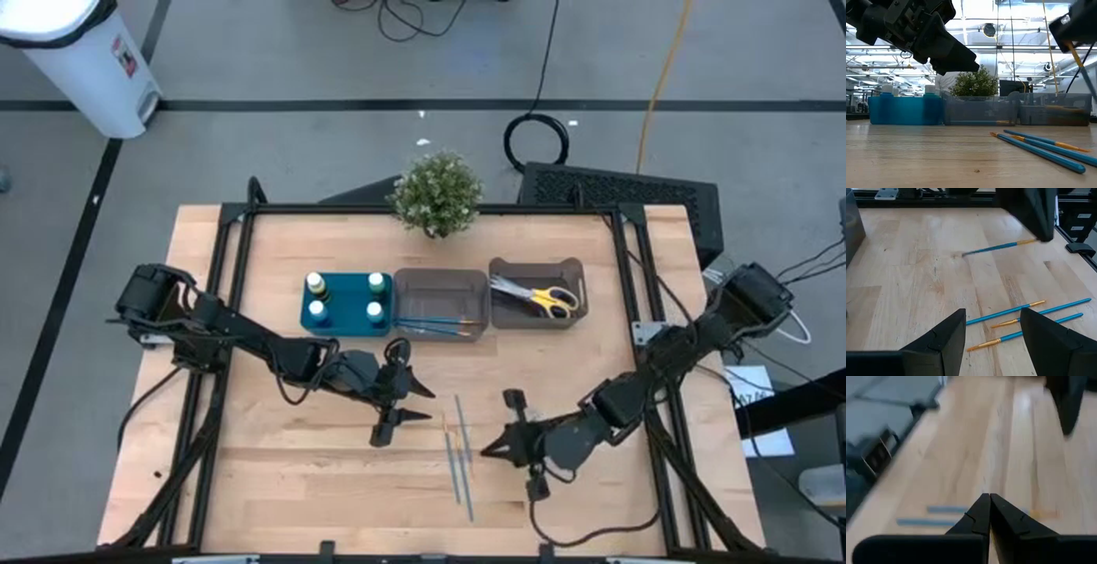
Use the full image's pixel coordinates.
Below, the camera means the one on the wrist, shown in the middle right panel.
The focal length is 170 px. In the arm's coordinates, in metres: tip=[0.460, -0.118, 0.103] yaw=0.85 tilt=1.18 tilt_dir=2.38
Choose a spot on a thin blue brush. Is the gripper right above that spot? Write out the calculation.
Thin blue brush: at (998, 247)
Where the gripper would land: (978, 373)
Error right in the picture ≈ 0.043 m
Error up in the picture ≈ 0.239 m
Picture right, in the arm's axes = (cos(yaw), sin(yaw)) = (cos(0.85), sin(0.85)) = (0.660, 0.751)
Picture up, in the arm's axes = (-sin(yaw), cos(yaw)) = (-0.751, 0.660)
Move = error right × picture right + error up × picture up = 0.043 × (0.660, 0.751) + 0.239 × (-0.751, 0.660) = (-0.151, 0.190) m
Target = tip + move = (0.460, -0.118) + (-0.151, 0.190) = (0.309, 0.072) m
Distance to move = √((-0.151)² + 0.190²) = 0.243 m
Lined up (within 0.02 m)? 0.243 ≥ 0.02, so no
